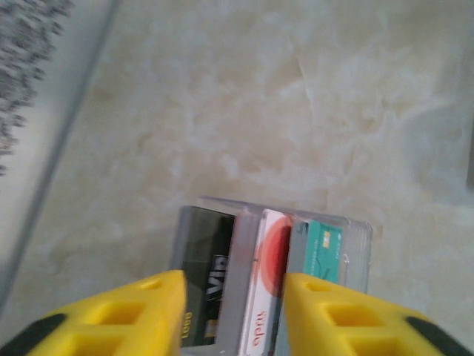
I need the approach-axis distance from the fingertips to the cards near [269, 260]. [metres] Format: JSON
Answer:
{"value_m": 0.072}
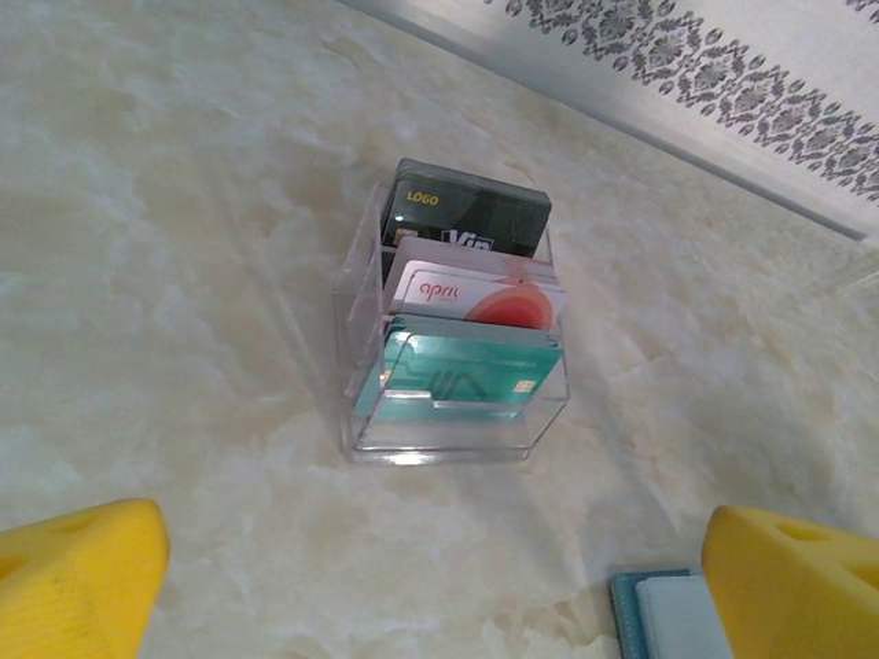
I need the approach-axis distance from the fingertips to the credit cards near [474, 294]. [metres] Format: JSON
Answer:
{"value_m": 0.164}
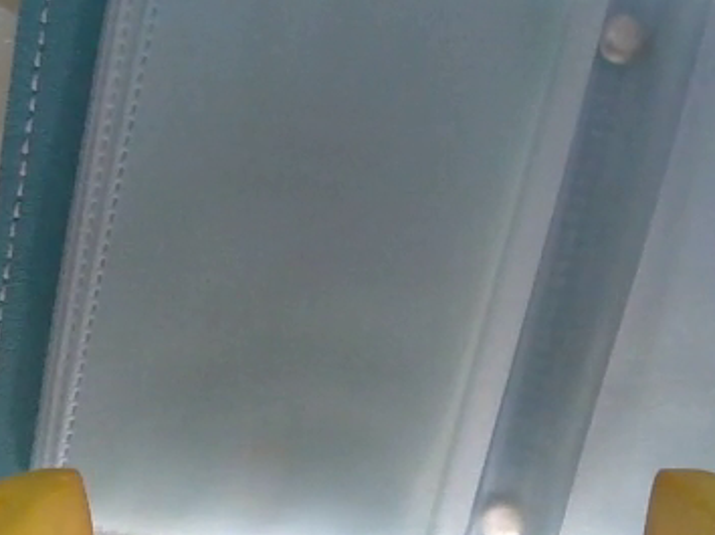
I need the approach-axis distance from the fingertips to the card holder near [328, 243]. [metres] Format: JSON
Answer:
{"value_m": 0.026}
